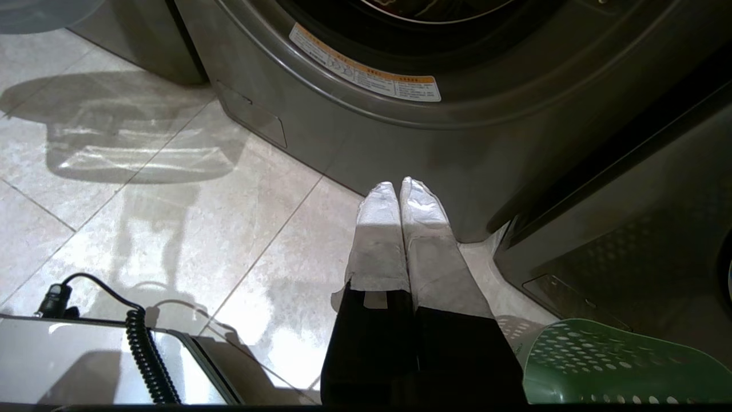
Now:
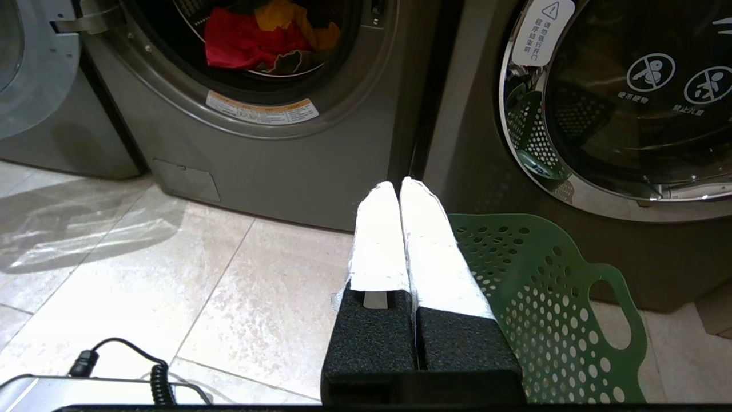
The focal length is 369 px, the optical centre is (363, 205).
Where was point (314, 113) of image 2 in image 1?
[435, 97]
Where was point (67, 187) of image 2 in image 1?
[124, 78]
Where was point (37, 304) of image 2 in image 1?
[80, 220]
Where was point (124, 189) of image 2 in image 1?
[184, 96]
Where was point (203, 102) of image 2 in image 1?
[286, 34]
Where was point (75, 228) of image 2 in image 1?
[127, 135]
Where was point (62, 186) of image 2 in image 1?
[120, 76]
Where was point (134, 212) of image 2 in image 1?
[190, 131]
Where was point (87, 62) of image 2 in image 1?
out of view
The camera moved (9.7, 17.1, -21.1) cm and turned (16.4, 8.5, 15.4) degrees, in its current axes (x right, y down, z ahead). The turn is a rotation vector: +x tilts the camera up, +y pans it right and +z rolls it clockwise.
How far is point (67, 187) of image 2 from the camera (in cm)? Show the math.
In image 1: (124, 78)
Lens distortion: small
Without the rotation = (124, 78) rotated by (-16.4, -8.5, -15.4) degrees = (34, 259)
Parallax in y = 259 - 187 = 72 px
Pixels from centre = 259 - 205 = 54 px
Depth = (focal length · move down - pixels from centre · move ahead) / parallax = (369 · 17.1 - 54 · (-21.1)) / 72 = (6309.9 - (-1139.4)) / 72 = 7449.3 / 72 = 103.5 cm
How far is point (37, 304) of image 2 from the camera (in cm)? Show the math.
In image 1: (80, 220)
Lens distortion: small
Without the rotation = (80, 220) rotated by (-16.4, -8.5, -15.4) degrees = (-19, 445)
Parallax in y = 445 - 304 = 141 px
Pixels from centre = 445 - 205 = 240 px
Depth = (focal length · move down - pixels from centre · move ahead) / parallax = (369 · 17.1 - 240 · (-21.1)) / 141 = (6309.9 - (-5064)) / 141 = 11373.9 / 141 = 80.7 cm
